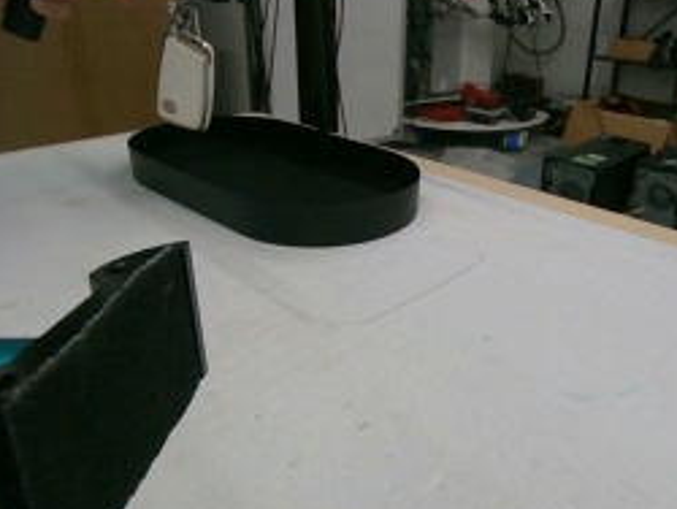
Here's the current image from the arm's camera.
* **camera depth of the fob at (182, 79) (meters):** 0.42
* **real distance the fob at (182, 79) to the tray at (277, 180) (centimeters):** 13
